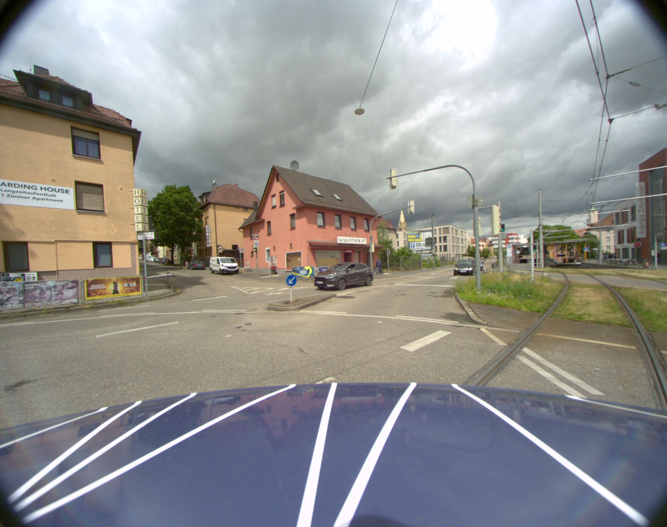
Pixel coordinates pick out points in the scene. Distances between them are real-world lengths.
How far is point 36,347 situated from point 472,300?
12497mm

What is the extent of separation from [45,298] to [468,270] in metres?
26.8

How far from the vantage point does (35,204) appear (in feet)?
33.3

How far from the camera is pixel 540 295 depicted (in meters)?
10.0

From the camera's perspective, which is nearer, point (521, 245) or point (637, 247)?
point (637, 247)

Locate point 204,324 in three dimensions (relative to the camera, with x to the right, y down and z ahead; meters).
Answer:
(-3.71, 1.65, 6.68)

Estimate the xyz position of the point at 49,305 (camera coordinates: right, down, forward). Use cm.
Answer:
(-1009, 139, 827)

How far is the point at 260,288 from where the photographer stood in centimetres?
1530

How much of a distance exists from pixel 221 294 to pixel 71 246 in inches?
266

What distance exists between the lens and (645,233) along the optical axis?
123ft

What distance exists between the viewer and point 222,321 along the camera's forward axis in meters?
6.99

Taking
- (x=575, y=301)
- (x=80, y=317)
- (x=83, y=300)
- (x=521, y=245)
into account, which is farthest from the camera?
(x=521, y=245)

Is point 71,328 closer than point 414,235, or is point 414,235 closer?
point 71,328

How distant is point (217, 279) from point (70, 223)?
38.1ft

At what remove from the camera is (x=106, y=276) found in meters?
11.7

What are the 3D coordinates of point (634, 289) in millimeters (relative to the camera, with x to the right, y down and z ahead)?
(16833, 1292, 13145)

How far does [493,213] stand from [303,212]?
47.9ft

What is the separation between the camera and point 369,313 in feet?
26.7

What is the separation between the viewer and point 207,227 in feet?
125

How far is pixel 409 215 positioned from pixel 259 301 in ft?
46.3

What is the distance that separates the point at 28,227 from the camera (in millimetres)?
10000

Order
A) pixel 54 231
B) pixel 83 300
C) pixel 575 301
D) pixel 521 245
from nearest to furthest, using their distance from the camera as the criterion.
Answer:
pixel 83 300
pixel 575 301
pixel 54 231
pixel 521 245

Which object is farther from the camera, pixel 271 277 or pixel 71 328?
pixel 271 277
